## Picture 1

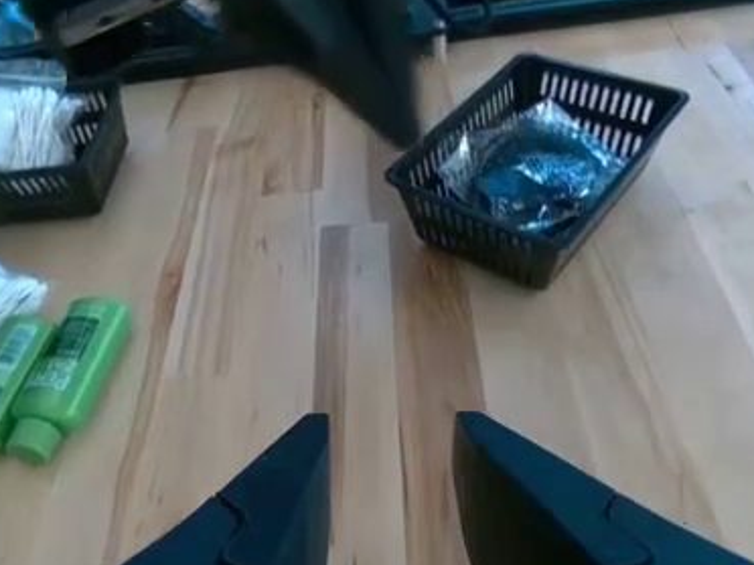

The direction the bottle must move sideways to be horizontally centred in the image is right.
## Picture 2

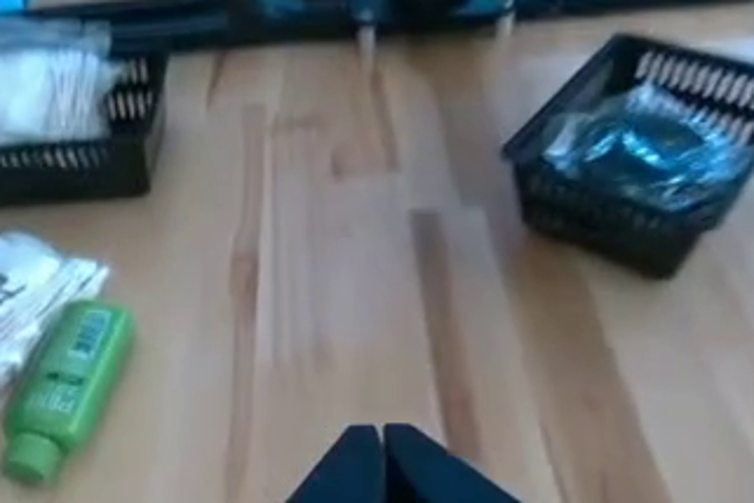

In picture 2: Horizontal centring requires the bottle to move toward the right.
